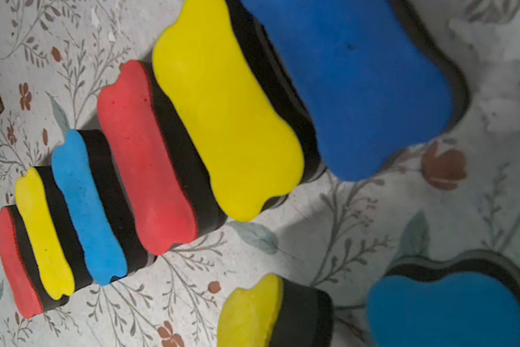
farther from camera (the yellow eraser at (248, 146) vs the blue eraser at (382, 89)) ... yellow eraser
est. length of the yellow eraser at (248, 146) (cm) ... 7
range the yellow eraser at (248, 146) to the blue eraser at (382, 89) (cm) ... 5
